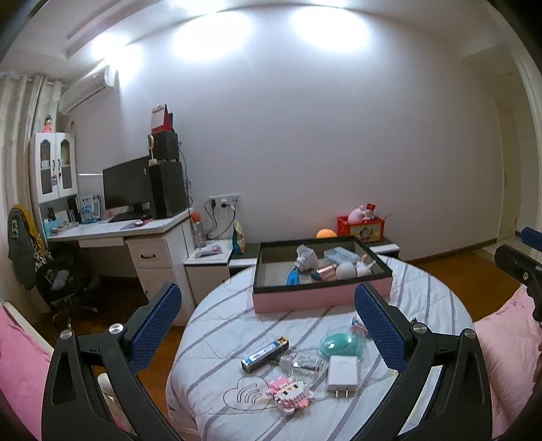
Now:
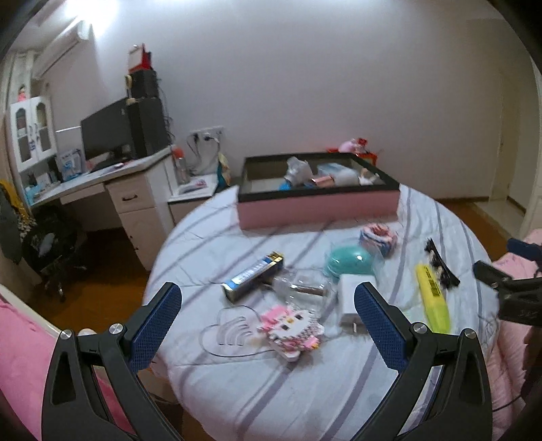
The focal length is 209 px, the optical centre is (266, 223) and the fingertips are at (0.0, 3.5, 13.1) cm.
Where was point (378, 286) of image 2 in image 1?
[362, 362]
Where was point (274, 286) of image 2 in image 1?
[280, 363]
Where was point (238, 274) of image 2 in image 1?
[253, 353]
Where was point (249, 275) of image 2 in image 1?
[261, 355]
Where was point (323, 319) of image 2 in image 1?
[314, 387]
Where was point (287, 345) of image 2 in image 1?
[286, 404]
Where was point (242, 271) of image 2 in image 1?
[256, 351]
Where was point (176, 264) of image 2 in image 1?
[202, 339]
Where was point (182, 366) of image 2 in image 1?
[208, 415]
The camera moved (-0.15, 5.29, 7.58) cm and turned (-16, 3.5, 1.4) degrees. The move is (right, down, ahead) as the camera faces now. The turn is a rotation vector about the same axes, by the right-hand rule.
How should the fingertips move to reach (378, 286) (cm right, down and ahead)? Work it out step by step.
Same point in image 1: (362, 362)
Lens distortion: too large to triangulate
Depth by eye ~ 20.0 cm
Right of the camera ~ 12.4 cm
Down from the camera ~ 6.9 cm
Offset = (right, down, depth) - fingertips = (12.4, 6.9, 20.0) - (0.0, 3.5, 13.1) = (12.4, 3.4, 6.9) cm
Between the fingers? no
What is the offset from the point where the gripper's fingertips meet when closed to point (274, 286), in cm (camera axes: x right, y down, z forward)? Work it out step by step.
Same point in image 1: (280, 363)
Lens distortion: too large to triangulate
Depth by eye ~ 21.1 cm
Right of the camera ~ 0.8 cm
Down from the camera ~ 6.6 cm
Offset = (right, down, depth) - fingertips = (0.8, 6.6, 21.1) - (0.0, 3.5, 13.1) = (0.8, 3.1, 8.0) cm
Between the fingers? no
